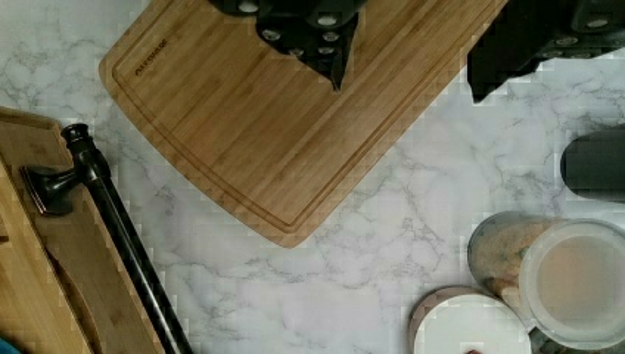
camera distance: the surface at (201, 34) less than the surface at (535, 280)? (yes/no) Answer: No.
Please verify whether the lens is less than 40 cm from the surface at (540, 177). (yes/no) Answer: No.
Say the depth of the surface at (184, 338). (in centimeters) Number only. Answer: 42.4
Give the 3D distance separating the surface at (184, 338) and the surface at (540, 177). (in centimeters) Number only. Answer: 40.3
